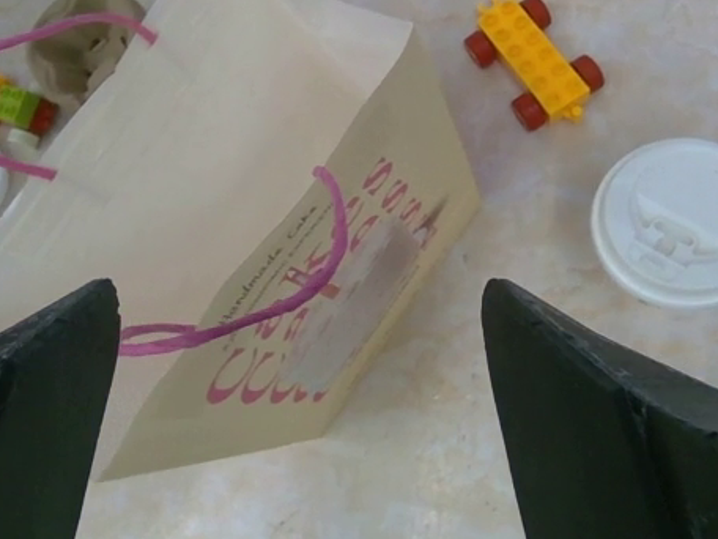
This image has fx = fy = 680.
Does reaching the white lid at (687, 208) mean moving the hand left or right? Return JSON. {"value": "right"}
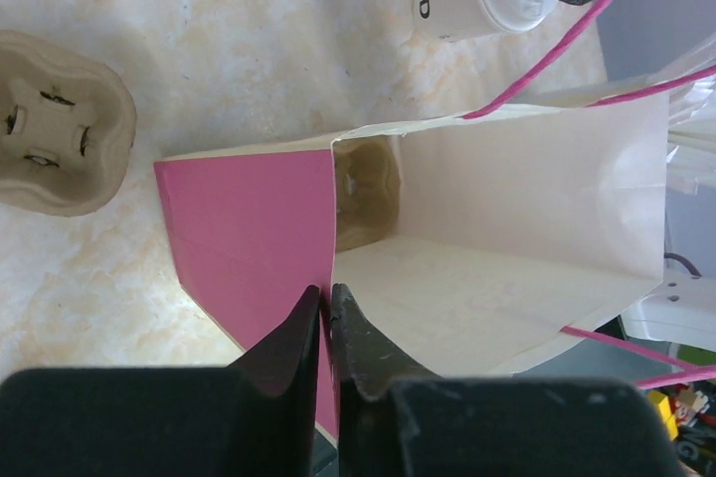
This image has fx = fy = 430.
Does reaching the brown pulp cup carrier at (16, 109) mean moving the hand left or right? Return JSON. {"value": "left"}
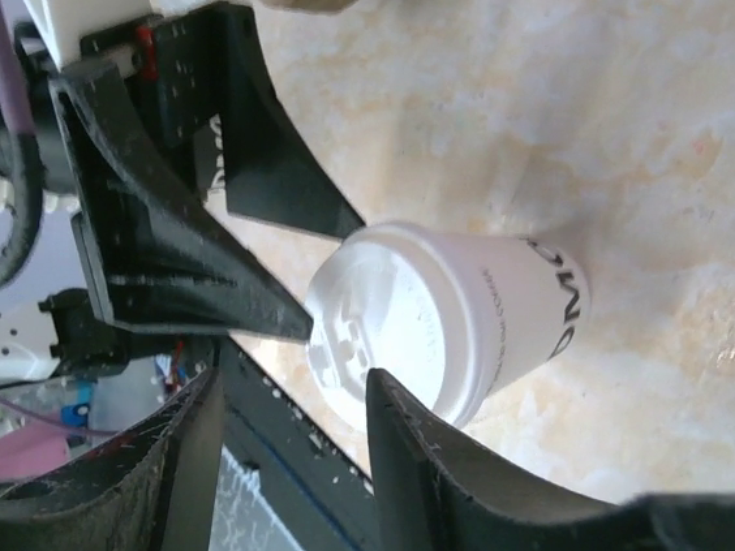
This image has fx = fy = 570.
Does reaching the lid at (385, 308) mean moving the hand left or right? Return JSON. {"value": "right"}
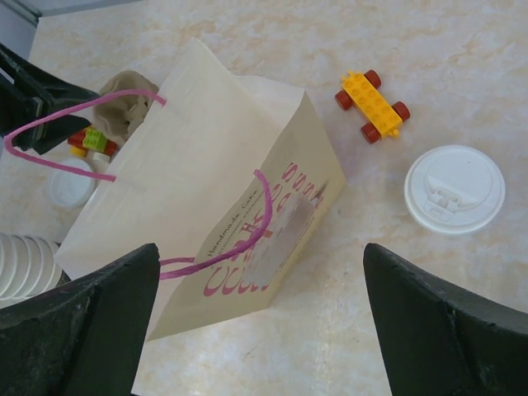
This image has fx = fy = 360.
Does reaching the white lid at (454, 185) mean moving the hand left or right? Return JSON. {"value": "right"}
